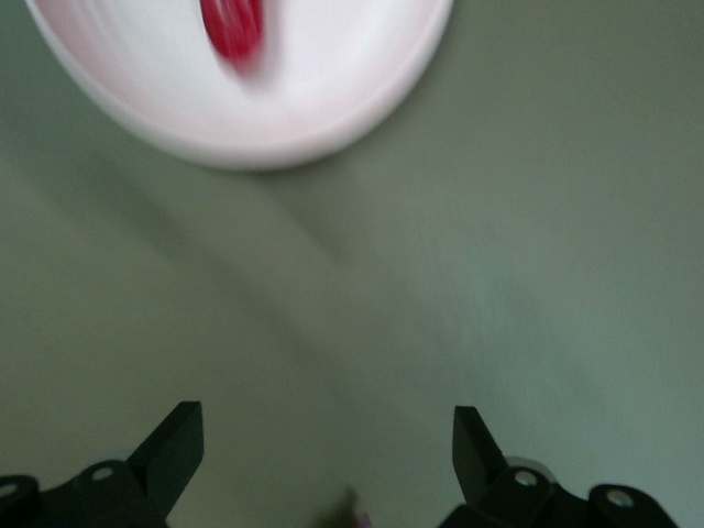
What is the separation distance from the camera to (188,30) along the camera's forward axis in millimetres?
207

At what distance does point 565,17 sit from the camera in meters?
0.222

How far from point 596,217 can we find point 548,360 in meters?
0.095

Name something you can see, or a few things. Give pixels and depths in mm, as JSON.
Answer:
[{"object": "pink plate", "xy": [331, 99], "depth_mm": 213}, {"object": "red chili", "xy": [233, 26], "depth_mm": 186}]

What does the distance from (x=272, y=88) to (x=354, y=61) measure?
0.143 ft

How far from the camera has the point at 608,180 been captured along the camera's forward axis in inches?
9.65

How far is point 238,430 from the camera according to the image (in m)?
0.283

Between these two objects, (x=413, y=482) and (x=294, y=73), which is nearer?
(x=294, y=73)

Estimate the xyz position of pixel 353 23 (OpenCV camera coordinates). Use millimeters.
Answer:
(-1, -122, 210)

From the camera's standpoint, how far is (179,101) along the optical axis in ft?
0.705

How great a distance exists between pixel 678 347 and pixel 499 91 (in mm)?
201

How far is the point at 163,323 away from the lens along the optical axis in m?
0.262

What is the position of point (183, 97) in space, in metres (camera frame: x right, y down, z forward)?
(-0.087, -0.087, 0.215)

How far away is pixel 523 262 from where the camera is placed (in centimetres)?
25.7

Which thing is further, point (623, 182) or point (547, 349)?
point (547, 349)

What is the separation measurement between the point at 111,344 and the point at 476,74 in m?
0.268

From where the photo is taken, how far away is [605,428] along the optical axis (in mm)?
289

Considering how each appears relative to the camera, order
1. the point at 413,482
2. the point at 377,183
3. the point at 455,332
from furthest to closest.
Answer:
the point at 413,482 → the point at 455,332 → the point at 377,183
